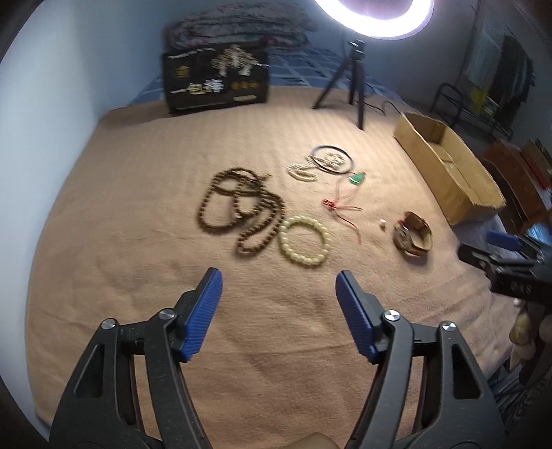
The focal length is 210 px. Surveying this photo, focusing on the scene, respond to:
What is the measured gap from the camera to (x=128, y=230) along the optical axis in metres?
0.23

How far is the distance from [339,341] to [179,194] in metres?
0.26

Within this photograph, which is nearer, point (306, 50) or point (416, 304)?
point (416, 304)

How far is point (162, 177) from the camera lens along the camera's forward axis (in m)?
0.29

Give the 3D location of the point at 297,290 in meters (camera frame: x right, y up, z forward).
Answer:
(0.021, -0.073, 0.205)

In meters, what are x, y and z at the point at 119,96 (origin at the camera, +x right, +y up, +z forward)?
(-0.507, 0.393, 0.460)

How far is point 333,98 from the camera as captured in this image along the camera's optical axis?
1.615ft

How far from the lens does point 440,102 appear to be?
4.745 feet

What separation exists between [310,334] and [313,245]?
3.86 inches

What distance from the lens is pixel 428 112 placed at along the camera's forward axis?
4.652 feet

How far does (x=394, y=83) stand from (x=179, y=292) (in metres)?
2.15

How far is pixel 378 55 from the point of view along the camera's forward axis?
48.42 inches

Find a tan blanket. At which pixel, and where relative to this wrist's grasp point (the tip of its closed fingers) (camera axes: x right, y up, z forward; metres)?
(138,276), offset (-0.157, -0.032, 0.067)

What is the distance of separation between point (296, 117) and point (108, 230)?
0.40 m

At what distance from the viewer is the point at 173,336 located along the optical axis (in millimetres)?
64

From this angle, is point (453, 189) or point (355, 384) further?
point (453, 189)

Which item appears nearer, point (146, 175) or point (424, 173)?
point (146, 175)

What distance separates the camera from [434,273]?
0.710 feet
